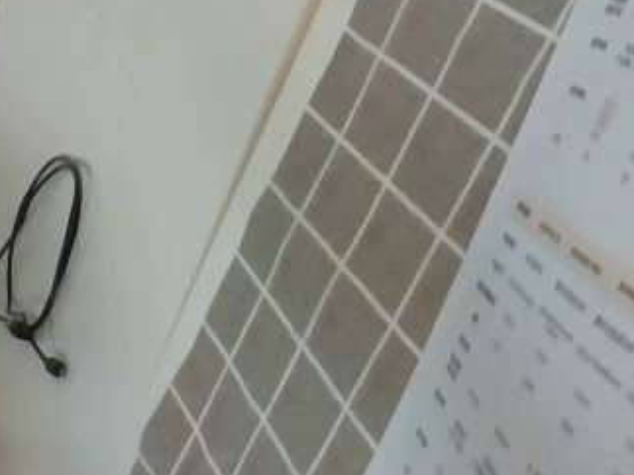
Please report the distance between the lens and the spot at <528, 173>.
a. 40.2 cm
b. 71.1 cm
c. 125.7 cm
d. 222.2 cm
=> a
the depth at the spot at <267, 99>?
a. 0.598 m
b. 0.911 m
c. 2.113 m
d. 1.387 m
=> a
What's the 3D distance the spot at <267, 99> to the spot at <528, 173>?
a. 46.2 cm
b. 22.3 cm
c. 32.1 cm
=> b
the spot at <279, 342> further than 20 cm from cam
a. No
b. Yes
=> b
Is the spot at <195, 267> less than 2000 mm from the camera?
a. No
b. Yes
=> b
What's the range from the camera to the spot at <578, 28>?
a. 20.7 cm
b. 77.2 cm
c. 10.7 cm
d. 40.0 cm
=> d
